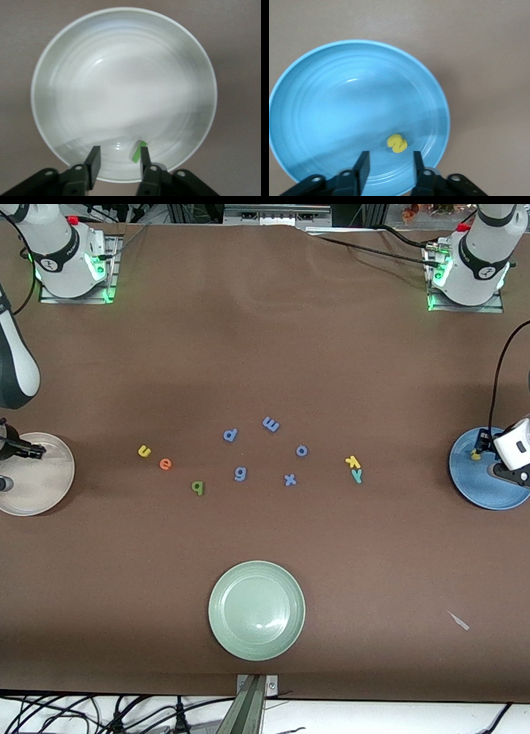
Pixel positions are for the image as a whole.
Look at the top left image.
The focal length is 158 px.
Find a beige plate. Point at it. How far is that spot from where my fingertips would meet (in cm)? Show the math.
Where the fingertips would meet: at (121, 156), depth ~ 16.4 cm
Beige plate: at (123, 73), depth ~ 17.8 cm
Forward = object depth - fingertip depth = 17.8 - 16.4 = 1.4 cm
Right of the fingertips ~ 0.1 cm
Down from the fingertips ~ -8.8 cm
Distance = sqrt(forward**2 + right**2 + down**2) = sqrt(1.4**2 + 0.1**2 + (-8.8)**2) = 8.9 cm
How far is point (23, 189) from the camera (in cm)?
9.1
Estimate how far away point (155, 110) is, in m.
0.193
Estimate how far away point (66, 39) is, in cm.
15.1
